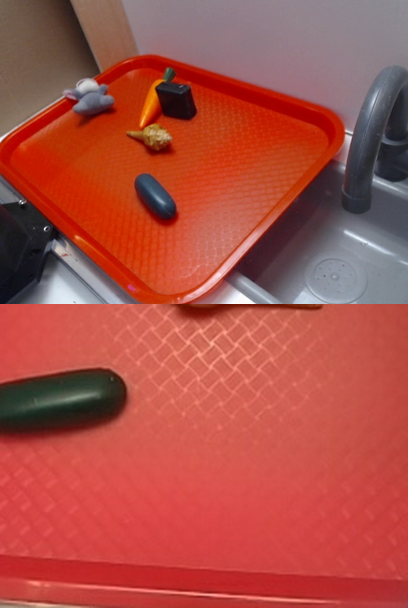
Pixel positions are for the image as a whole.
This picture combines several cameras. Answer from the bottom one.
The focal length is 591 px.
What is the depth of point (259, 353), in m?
0.296
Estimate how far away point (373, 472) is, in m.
0.290
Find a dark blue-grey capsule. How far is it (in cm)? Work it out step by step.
Position in the image: (49, 400)
Edges: (45, 376), (54, 431)
Size in pixels = sqrt((54 - 45)^2 + (431 - 376)^2) = 56 px
Real size ≈ 2.7 cm
Depth = focal length * real size / size in pixels = 591 * 2.7 / 56 = 28.5 cm
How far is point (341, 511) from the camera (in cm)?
28.9
